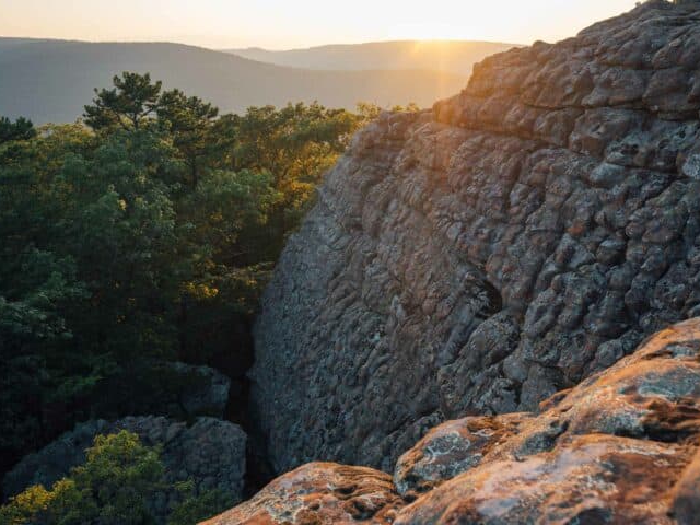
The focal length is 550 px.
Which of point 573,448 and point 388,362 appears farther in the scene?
point 388,362

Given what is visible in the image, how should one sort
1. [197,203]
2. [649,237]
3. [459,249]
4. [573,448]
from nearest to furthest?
[573,448]
[649,237]
[459,249]
[197,203]

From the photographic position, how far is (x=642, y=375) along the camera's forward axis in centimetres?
701

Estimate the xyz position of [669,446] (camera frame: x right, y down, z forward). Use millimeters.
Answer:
(3419, 1969, 5723)

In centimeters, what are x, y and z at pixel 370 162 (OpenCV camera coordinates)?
(107, -522, 2859)

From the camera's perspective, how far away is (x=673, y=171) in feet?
40.6

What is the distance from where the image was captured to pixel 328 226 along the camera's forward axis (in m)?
30.5

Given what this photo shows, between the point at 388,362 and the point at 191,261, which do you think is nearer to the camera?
the point at 388,362

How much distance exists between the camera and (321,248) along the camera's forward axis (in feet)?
98.6

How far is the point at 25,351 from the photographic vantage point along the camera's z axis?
27.2 metres

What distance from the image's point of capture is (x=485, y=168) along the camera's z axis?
18.4 metres

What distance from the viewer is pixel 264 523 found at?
319 inches

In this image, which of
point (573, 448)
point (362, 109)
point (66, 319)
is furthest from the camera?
point (362, 109)

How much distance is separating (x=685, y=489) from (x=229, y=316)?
33509 mm

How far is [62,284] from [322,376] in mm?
12556

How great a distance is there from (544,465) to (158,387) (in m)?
27.9

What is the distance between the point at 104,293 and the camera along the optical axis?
32.0 m

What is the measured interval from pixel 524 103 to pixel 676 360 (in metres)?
12.3

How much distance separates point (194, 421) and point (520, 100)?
22.4 metres

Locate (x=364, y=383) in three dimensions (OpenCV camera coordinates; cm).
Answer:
(58, 466, 2113)

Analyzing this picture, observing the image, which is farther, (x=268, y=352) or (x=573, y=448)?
(x=268, y=352)

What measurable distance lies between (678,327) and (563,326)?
4675 mm

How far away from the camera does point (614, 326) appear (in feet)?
39.8
